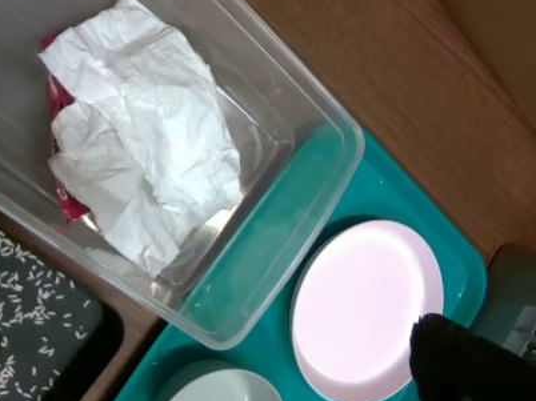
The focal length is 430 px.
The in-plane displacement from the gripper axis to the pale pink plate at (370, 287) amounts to 167 mm right and 225 mm down.
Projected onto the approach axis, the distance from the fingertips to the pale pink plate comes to 279 mm.
